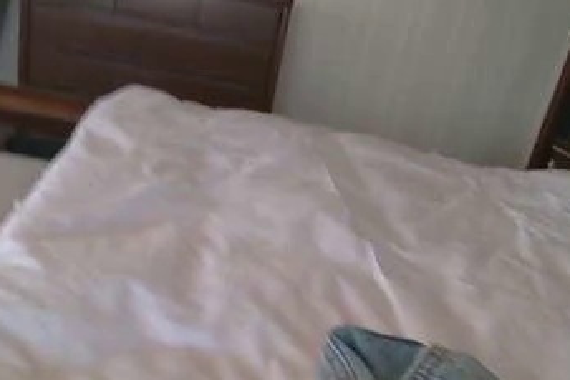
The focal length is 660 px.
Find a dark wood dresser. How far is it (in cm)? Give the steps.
Location: (106, 22)
Edge pixels: (22, 13), (280, 63)
Size in the image = sqrt((280 - 22)^2 + (63 - 13)^2) = 263 px
True size: about 113.7 cm
Depth = focal length * true size / size in the image = 660 * 113.7 / 263 = 285.3 cm
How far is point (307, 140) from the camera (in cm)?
139.5
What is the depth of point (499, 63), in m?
3.490
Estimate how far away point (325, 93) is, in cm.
350.1
